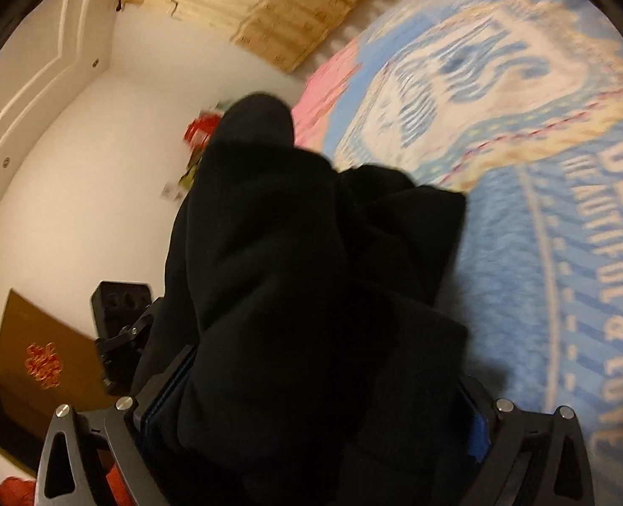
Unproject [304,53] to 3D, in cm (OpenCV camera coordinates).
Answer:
(-5.7, -142.4, 142.9)

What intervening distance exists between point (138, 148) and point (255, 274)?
90.91 inches

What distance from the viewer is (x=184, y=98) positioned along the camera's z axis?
6.388ft

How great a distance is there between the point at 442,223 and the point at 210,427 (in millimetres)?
130

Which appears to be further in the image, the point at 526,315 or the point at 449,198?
the point at 449,198

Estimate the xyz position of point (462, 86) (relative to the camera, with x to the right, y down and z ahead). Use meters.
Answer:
(0.123, -0.142, 0.154)

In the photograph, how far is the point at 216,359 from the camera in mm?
67

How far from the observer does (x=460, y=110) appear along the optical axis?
148 millimetres

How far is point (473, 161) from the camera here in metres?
0.123

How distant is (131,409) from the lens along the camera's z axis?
2.28 inches

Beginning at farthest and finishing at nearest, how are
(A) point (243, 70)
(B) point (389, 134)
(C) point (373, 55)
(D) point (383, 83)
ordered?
(A) point (243, 70) > (C) point (373, 55) > (D) point (383, 83) > (B) point (389, 134)

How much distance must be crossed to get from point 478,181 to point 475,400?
110mm

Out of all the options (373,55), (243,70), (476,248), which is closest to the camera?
(476,248)

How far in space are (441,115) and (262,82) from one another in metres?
2.123

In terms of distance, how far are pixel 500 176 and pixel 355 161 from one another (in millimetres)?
176

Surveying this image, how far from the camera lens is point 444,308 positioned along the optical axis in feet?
0.356

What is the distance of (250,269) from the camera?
0.074 meters

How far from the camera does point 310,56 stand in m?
1.484

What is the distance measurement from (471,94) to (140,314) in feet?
1.224

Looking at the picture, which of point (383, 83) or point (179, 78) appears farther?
point (179, 78)

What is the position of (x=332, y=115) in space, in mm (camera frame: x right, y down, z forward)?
(37, -248, 417)

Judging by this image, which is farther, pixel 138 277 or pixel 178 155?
pixel 178 155

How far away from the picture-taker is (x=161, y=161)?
1768 millimetres
